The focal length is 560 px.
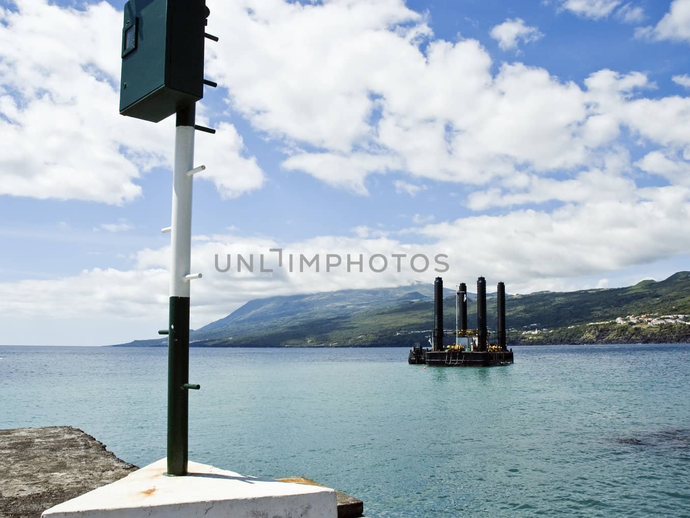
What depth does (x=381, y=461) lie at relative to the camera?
62.5 feet

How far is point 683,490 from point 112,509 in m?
16.3

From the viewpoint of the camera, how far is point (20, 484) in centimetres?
687

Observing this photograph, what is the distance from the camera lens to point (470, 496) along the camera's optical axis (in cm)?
1466

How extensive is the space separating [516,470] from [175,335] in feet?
52.4

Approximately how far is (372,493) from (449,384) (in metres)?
45.4

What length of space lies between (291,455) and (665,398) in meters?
29.8

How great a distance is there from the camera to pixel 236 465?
19305 millimetres

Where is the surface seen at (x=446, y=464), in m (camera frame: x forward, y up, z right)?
(18.58, -6.80, 3.36)

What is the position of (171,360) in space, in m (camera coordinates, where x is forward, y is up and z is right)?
(4.25, -0.78, -1.34)

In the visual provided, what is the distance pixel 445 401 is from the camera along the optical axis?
41.0m

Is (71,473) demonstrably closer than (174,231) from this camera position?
No

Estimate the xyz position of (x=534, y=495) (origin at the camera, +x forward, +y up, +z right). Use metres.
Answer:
(14.58, -6.14, 4.89)

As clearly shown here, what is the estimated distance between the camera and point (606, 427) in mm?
26433

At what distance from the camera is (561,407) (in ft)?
113

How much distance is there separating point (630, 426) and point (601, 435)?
12.0 ft

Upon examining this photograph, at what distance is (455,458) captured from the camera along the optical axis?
64.4ft

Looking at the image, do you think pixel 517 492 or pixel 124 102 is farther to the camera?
pixel 517 492

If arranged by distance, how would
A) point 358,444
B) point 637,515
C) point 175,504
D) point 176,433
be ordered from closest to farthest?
point 175,504, point 176,433, point 637,515, point 358,444

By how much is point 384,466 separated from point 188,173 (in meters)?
16.0

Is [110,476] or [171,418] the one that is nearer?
[171,418]

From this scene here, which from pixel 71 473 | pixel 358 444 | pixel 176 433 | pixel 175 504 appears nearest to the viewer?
pixel 175 504

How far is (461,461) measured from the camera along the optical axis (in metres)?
19.1
